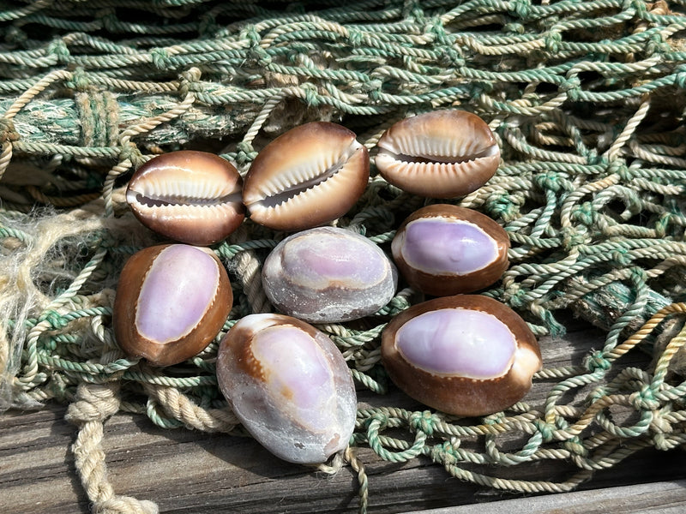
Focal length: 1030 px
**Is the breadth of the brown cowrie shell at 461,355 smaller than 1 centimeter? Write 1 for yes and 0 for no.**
0

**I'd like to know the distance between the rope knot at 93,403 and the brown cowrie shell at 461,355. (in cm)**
approx. 8.2 centimeters

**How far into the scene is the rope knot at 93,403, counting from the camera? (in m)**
approx. 0.228 meters

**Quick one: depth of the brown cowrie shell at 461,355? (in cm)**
approx. 21.6 centimeters

